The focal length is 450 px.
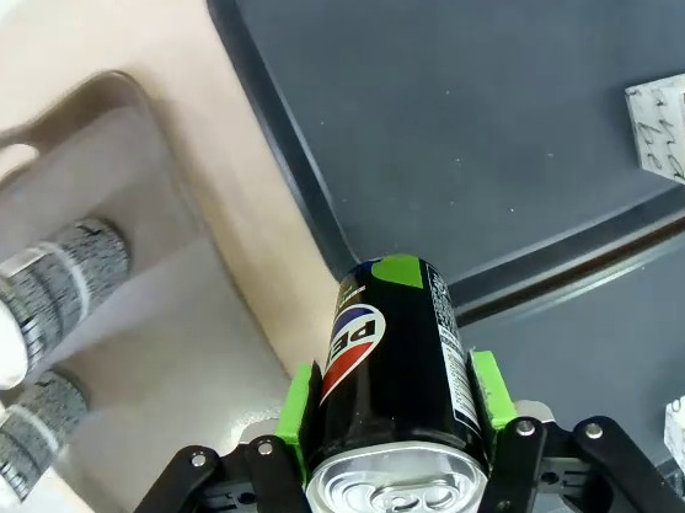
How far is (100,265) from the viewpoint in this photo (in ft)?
0.741

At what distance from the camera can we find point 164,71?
22.6cm

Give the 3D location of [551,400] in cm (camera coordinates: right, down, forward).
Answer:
(15.1, 10.5, 28.8)

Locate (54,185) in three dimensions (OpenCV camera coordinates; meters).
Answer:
(-0.191, -0.046, 0.250)

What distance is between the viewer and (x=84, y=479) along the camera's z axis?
13.80 inches

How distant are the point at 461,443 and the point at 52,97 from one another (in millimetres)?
293

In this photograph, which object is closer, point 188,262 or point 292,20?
point 292,20

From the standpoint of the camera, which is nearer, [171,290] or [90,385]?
[171,290]

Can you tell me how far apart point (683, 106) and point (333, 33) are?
0.598ft

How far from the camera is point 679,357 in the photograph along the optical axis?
0.890 feet

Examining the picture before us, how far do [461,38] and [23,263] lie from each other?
0.248 m

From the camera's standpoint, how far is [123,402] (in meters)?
0.312

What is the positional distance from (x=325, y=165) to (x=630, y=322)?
0.230 metres

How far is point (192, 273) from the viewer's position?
266 mm

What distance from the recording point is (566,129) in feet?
0.725

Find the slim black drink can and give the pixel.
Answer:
[396, 367]

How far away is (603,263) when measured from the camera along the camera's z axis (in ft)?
0.814

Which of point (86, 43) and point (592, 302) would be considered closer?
point (86, 43)
